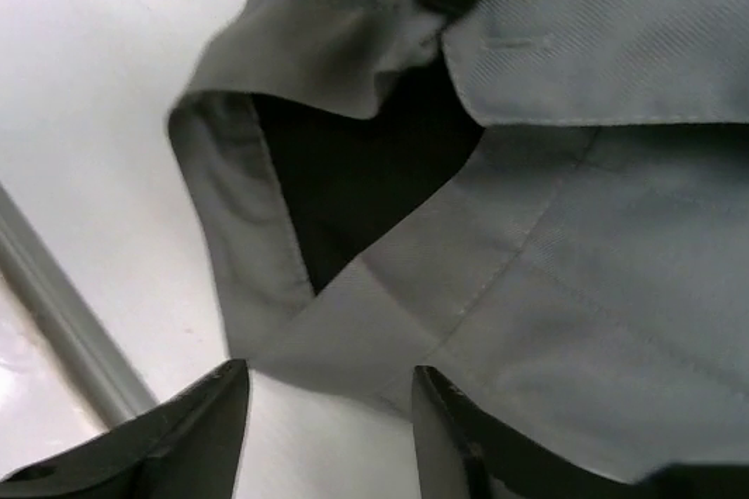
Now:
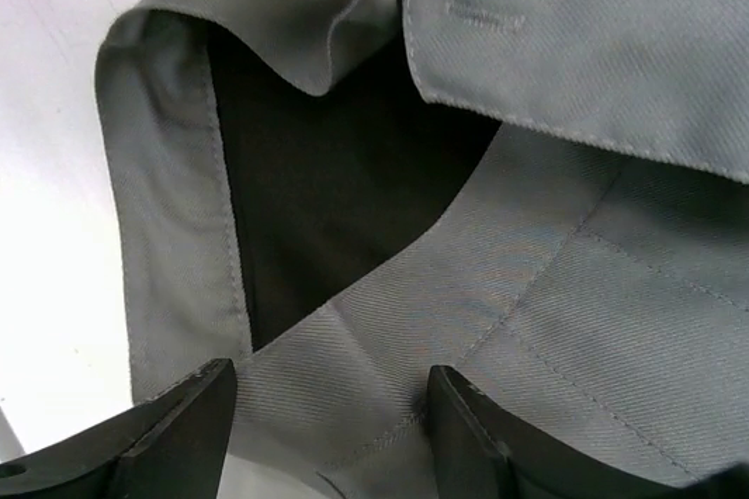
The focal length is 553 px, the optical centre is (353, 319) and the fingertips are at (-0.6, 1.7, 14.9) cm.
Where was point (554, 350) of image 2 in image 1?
[562, 271]
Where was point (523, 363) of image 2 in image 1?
[536, 285]
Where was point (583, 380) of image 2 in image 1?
[589, 294]
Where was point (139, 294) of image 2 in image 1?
[226, 281]
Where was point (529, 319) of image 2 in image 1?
[539, 249]
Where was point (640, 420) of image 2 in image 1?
[639, 322]
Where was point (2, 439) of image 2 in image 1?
[139, 393]
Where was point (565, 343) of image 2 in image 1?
[572, 264]
